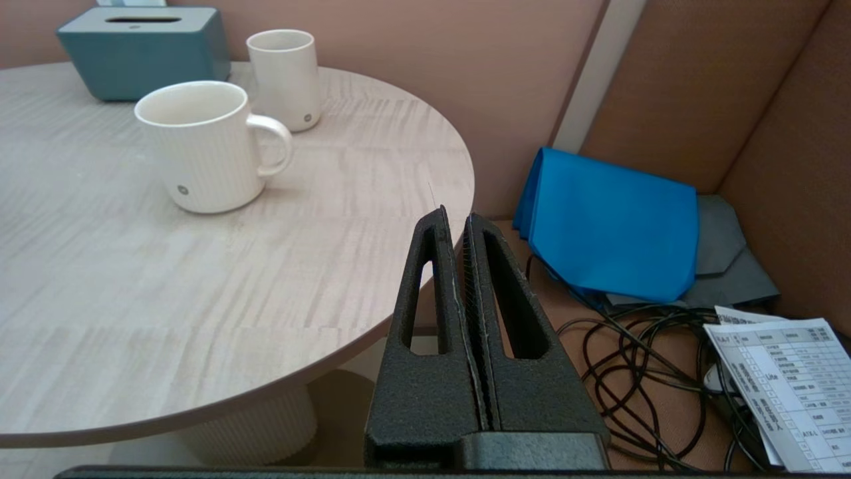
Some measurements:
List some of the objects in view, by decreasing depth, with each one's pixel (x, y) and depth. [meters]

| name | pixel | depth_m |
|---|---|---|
| blue bag | [601, 226] | 0.727 |
| black cable | [632, 415] | 0.589 |
| printed paper receipt | [794, 376] | 0.570 |
| teal tissue box | [118, 53] | 0.532 |
| white ribbed mug | [205, 153] | 0.370 |

